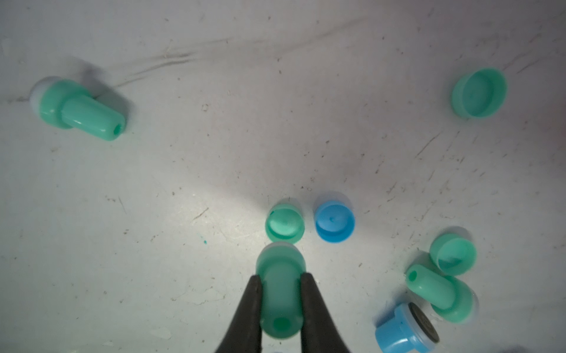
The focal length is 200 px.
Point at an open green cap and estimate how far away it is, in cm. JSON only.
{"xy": [284, 224], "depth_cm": 13.7}
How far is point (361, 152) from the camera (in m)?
0.130
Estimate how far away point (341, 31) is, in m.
0.116
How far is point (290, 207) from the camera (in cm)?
13.3
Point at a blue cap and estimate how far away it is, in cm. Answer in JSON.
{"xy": [335, 221], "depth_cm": 13.7}
